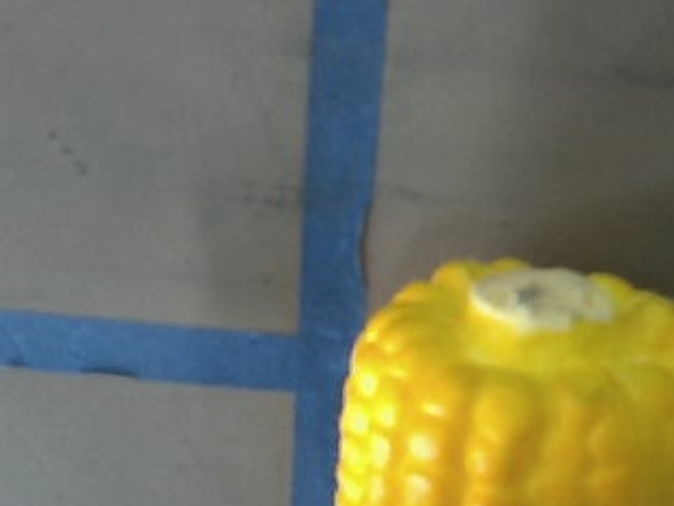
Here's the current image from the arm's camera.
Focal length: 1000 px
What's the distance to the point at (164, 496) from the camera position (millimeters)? It's about 171 millimeters away.
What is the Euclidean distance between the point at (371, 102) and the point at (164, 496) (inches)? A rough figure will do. My estimate is 3 inches.
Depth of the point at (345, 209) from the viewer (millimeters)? Approximately 148 millimeters.
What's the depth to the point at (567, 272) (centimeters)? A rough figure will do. About 13 centimeters.
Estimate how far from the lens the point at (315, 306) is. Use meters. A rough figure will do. The depth is 0.15 meters.
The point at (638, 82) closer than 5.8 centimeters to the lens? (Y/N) N.
